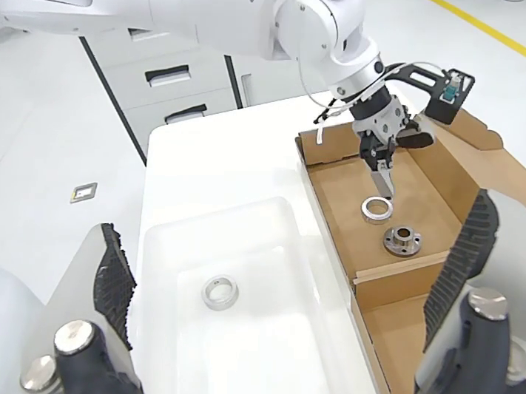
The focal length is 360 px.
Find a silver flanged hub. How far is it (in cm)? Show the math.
Position in the image: (402, 242)
Edge pixels: (383, 240), (421, 240)
Size in pixels = 421 − 383 = 38 px
Actual size ≈ 5.6 cm
Depth = focal length × actual size / size in pixels = 360 × 5.6 / 38 = 53.1 cm
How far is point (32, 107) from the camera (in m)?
2.497
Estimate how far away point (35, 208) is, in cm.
173.2
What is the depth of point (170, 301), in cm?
50.1
